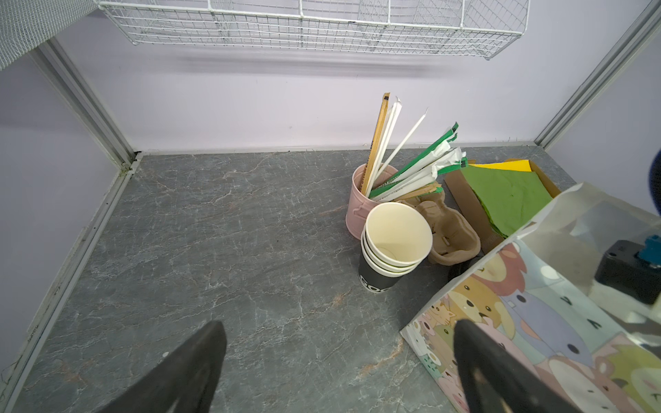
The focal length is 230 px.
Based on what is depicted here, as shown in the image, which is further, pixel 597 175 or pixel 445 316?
pixel 597 175

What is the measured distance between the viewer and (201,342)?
81 millimetres

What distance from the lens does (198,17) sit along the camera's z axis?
28.3cm

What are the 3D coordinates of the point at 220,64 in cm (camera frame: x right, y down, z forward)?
(-23.3, -26.3, 46.9)

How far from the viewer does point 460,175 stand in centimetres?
52.1

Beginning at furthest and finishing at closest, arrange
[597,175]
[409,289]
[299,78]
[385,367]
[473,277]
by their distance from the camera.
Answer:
[597,175], [299,78], [409,289], [385,367], [473,277]

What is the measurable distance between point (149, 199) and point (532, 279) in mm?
610

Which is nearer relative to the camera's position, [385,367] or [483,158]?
[385,367]

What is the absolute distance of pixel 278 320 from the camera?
363mm

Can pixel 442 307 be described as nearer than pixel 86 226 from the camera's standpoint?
Yes

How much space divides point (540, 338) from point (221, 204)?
0.504 metres

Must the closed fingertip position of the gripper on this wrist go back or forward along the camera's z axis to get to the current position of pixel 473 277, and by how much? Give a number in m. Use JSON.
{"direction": "forward", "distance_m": 0.105}

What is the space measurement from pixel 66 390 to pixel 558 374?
528 millimetres

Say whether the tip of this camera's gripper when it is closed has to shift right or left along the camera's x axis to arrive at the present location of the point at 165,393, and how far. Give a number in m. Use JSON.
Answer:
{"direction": "left", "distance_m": 0.046}

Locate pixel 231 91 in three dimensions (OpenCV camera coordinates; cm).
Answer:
(-22.8, -23.0, 50.8)

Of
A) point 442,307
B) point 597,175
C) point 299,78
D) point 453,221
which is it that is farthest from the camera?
point 597,175

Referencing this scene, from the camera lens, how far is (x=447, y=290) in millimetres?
237

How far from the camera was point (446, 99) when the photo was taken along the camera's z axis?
0.603m

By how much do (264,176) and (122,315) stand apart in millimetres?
330

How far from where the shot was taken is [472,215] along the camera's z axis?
1.613 feet

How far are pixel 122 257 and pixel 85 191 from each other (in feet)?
0.622

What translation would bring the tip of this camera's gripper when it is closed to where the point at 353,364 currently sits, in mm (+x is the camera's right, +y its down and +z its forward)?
(27, 168, 242)

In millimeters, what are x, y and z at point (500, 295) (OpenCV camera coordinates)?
(130, 68, 182)

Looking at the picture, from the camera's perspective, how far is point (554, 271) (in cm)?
14.3

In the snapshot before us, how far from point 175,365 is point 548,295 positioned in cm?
20.3

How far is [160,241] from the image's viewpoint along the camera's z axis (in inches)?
16.73

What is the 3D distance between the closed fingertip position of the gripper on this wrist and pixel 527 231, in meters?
0.162
